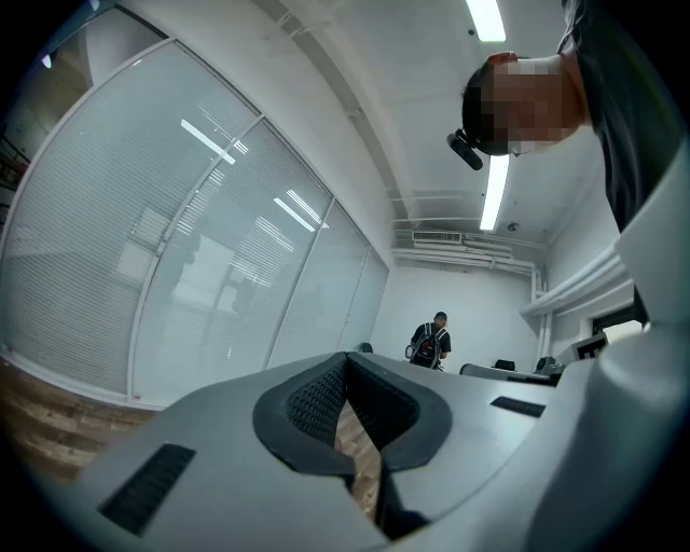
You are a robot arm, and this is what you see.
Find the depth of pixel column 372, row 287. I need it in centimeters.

Its depth is about 272.5 centimeters.

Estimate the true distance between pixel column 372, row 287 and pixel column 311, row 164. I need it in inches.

My estimate is 79.7 inches.

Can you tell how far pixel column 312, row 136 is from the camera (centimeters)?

128.6 centimeters.

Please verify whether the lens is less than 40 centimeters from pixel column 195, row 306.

no

